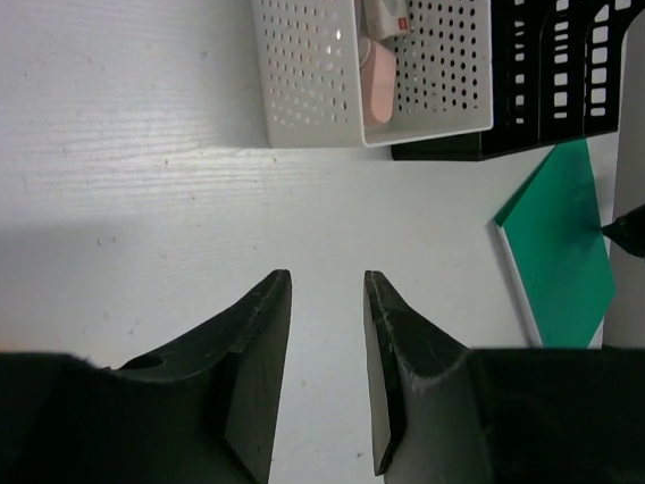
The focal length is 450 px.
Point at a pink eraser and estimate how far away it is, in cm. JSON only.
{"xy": [378, 66], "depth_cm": 31.1}
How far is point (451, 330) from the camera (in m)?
0.466
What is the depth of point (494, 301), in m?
0.510
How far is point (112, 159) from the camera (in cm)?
25.0
